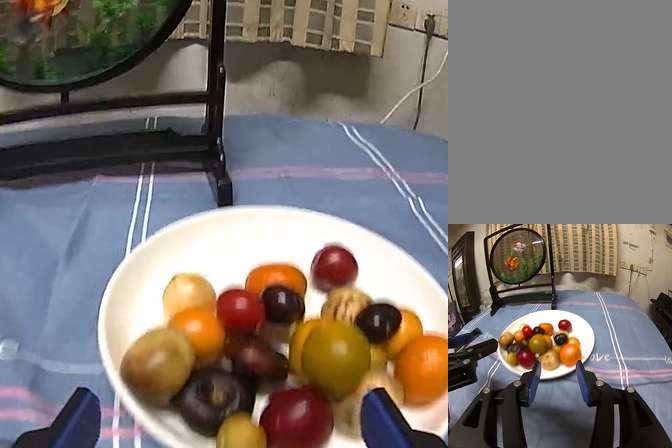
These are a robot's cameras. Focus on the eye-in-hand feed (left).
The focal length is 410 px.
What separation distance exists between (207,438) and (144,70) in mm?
1010

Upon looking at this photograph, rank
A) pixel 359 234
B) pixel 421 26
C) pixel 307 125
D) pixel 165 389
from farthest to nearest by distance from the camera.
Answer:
pixel 421 26
pixel 307 125
pixel 359 234
pixel 165 389

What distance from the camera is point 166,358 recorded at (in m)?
0.195

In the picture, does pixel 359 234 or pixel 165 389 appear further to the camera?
pixel 359 234

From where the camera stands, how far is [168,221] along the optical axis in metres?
0.413

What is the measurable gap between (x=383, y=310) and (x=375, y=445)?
5.98 inches

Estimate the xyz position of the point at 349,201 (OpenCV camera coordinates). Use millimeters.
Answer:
(138, -28, 437)

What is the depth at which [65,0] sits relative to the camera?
0.362 m

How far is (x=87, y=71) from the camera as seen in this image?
0.409 meters

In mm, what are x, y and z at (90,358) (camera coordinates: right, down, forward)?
(-94, 92, 260)

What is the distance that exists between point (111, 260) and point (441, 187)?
1.349 ft

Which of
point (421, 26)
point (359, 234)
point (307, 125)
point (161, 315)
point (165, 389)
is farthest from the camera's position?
point (421, 26)

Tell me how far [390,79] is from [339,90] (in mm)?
161

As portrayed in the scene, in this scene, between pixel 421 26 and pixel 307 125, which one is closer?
pixel 307 125

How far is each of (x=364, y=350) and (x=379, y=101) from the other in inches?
42.49

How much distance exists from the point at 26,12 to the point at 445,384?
1.626 feet

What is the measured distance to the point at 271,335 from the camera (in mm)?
256

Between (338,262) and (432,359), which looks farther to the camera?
(338,262)

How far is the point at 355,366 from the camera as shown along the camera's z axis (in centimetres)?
19.5

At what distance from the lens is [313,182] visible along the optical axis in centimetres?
47.1

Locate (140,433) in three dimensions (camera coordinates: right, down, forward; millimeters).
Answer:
(-49, 121, 211)

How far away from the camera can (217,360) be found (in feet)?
0.764

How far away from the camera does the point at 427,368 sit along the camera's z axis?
206mm
